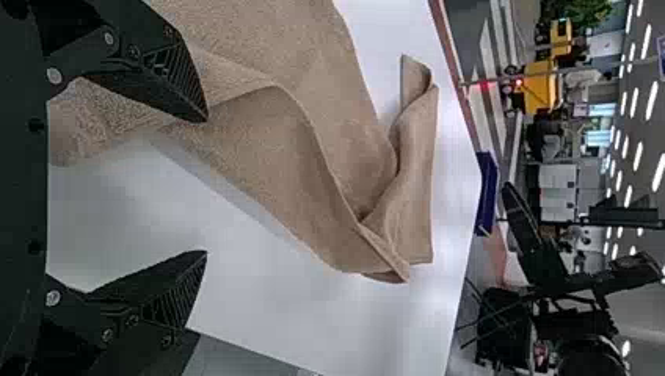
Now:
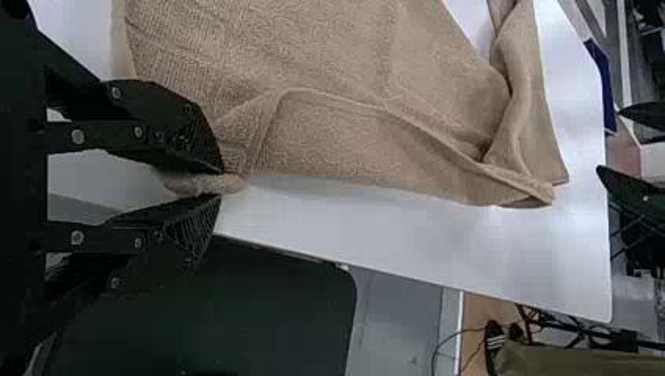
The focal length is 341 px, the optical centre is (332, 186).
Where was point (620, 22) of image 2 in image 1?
[514, 147]
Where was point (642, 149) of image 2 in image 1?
[509, 255]
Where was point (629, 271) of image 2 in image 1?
[477, 360]
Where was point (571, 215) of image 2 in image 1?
[426, 299]
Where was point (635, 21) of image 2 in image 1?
[525, 151]
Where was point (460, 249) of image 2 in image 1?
[292, 311]
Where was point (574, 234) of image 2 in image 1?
[424, 318]
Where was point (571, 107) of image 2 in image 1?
[451, 200]
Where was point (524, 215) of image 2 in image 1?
[382, 288]
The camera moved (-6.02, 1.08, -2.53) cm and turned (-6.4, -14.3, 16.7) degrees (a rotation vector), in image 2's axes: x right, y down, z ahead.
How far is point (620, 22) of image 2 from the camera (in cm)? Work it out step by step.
Same point in image 1: (514, 147)
Lens distortion: small
With the camera's turn undone = (514, 147) rotated by (6.4, 14.3, -16.7) degrees = (619, 20)
Parallax in y = 20 − 22 = -2 px, too small to triangulate
Depth by eye ≈ 541.2 cm
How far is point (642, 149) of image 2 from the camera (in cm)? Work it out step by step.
Same point in image 1: (509, 255)
Lens distortion: small
With the camera's turn undone = (509, 255) rotated by (6.4, 14.3, -16.7) degrees = (643, 149)
Parallax in x = 643 − 642 = 1 px, too small to triangulate
Depth by eye ≈ 553.9 cm
